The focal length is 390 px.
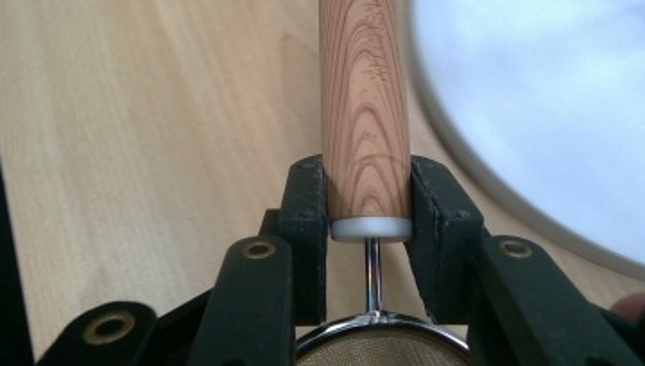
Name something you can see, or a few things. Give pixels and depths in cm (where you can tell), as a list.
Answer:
- wooden handle (364, 88): 9.8 cm
- mesh bowl (380, 357)

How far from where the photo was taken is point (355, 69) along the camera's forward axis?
0.10 metres

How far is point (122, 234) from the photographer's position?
14.7 centimetres

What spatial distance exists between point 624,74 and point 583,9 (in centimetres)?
3.0

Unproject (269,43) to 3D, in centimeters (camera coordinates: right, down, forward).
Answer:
(-2.2, -6.0, 16.8)

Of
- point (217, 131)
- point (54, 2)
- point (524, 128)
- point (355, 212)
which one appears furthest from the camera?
point (54, 2)

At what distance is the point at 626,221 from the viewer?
118 millimetres

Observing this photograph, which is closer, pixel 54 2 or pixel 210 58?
pixel 210 58

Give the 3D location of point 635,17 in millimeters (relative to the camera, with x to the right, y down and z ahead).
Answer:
(118, -63, 139)

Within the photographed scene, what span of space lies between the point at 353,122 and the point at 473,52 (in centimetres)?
7.6

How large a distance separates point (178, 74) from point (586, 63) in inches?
6.35

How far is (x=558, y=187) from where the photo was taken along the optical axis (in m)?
0.12

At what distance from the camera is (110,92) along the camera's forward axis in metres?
0.17

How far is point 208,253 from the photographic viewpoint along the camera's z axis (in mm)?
141

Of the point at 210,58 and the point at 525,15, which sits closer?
the point at 525,15

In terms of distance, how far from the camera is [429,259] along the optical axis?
0.08 metres

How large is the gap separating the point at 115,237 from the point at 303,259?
0.10 m

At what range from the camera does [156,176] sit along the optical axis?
0.503ft
